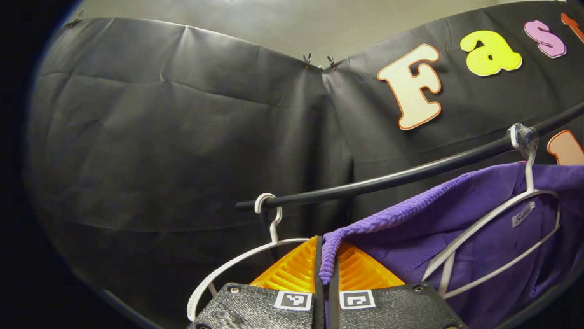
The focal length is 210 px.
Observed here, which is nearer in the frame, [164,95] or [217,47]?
[164,95]

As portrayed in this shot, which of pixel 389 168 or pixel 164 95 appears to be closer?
pixel 164 95

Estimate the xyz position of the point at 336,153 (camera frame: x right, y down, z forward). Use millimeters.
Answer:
(167, -48, 750)

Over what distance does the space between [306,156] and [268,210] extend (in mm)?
365

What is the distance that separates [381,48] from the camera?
2.293ft

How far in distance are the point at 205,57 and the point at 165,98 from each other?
0.22 m

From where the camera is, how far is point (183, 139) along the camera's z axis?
1.363 ft

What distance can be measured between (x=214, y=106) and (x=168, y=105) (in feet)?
0.42

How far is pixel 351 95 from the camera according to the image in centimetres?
80.8

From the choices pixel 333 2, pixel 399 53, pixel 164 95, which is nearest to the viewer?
pixel 164 95

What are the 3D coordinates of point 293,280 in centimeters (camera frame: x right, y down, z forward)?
(-0.2, 6.8, 9.0)

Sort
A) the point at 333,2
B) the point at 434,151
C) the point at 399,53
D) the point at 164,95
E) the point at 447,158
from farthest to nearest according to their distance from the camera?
1. the point at 333,2
2. the point at 399,53
3. the point at 434,151
4. the point at 164,95
5. the point at 447,158

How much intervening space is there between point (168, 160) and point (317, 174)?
441mm

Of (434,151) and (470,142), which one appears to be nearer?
(470,142)

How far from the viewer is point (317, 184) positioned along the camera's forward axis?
2.082 feet

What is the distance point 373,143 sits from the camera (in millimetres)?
708

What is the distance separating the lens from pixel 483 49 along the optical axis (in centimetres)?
34.4

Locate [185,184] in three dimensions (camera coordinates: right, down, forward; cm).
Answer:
(-22.8, 5.3, 39.0)

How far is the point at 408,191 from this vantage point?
1.957ft

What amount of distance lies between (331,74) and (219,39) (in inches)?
23.36

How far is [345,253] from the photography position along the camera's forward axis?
0.381 ft

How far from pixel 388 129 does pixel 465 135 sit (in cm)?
28.5

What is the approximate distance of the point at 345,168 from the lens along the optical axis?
74.4 cm
